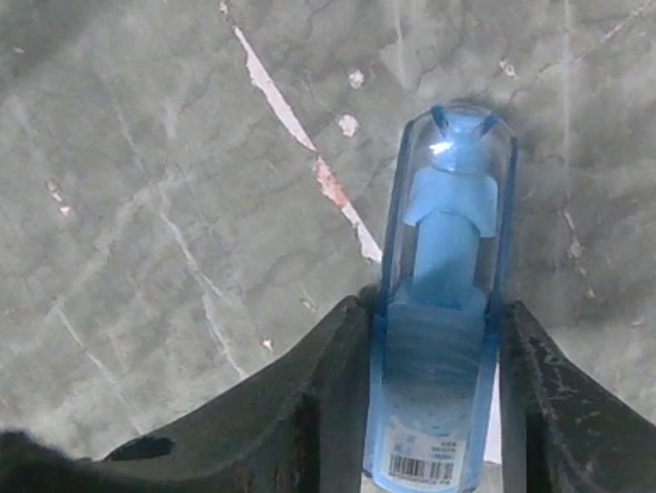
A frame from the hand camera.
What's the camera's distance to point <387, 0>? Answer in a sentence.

Point <387, 0> sits about 12.5 cm away.

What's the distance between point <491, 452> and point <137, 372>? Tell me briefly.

11.3 cm or so.

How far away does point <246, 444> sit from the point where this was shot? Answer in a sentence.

It's about 7.9 cm away.

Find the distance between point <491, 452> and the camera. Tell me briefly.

7.3 cm, roughly.

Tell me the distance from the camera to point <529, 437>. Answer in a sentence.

The depth is 7.7 cm.

